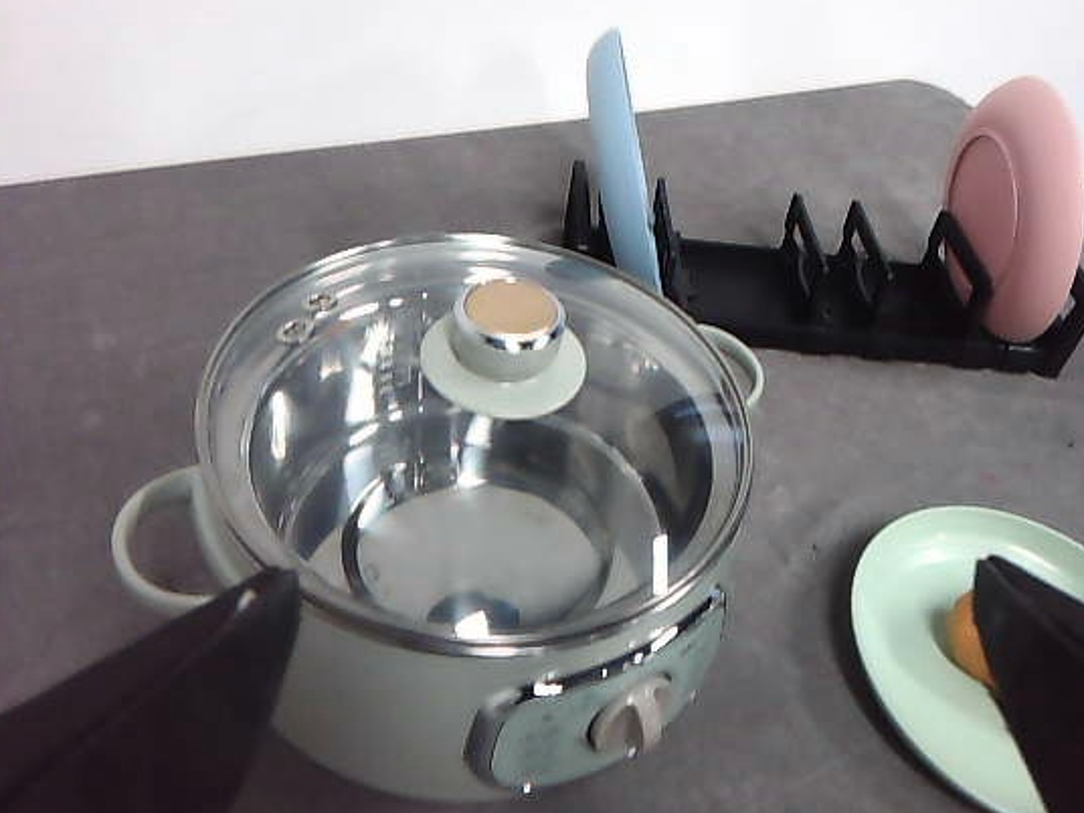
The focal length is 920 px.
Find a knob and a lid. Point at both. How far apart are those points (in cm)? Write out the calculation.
Knob: at (629, 725), depth ≈ 37.0 cm
Lid: at (486, 441), depth ≈ 51.7 cm
Gap in the image plane ≈ 13.2 cm
Depth gap = 51.7 - 37.0 = 14.7 cm
Straight-line distance = sqrt(gap in the image plane^2 + depth gap^2) = sqrt(13.2^2 + 14.7^2) = 19.8 cm
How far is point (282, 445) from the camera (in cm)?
42.2
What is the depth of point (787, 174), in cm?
95.0
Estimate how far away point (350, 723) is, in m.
0.365
